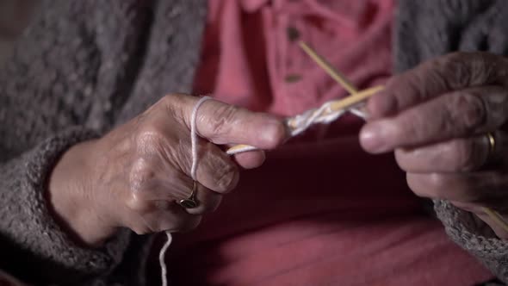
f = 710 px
the wooden knitting needle @ [333, 107] est. width: 0.4 cm
the wooden knitting needle @ [333, 107] depth from viewpoint: 44.9 cm
